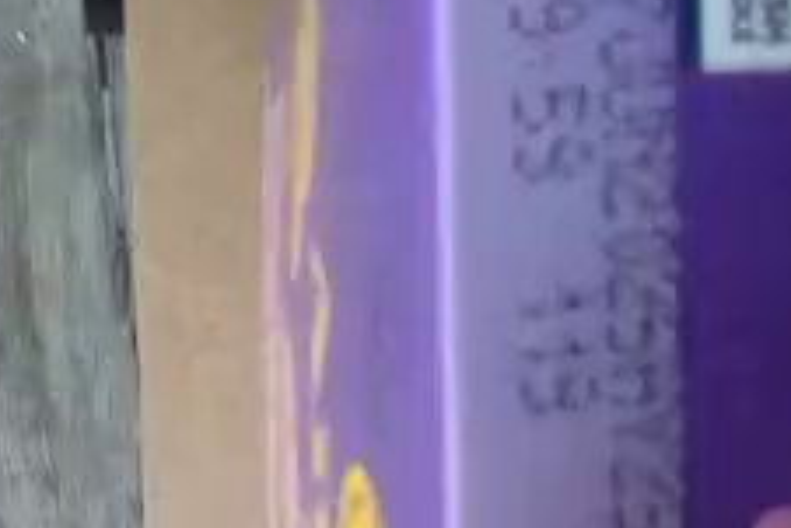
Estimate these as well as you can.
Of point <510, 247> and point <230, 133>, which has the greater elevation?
Point <510, 247>.
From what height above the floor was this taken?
38.5 cm.
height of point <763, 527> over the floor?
27.5 cm.
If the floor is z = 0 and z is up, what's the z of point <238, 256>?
7.7 cm.
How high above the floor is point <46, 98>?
0.0 cm.
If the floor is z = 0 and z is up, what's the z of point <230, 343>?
7.5 cm.
